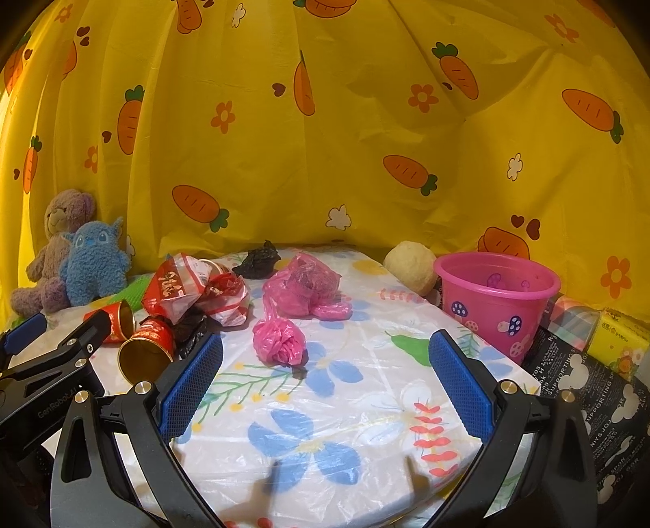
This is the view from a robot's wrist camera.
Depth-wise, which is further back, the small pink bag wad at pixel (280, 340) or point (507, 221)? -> Point (507, 221)
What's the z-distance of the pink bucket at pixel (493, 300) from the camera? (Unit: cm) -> 28.4 centimetres
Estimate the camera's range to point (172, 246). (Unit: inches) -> 20.6 inches
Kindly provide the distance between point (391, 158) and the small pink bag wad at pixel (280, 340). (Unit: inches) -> 22.1 inches
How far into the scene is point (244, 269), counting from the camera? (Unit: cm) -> 52.4 centimetres
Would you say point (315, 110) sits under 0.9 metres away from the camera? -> Yep
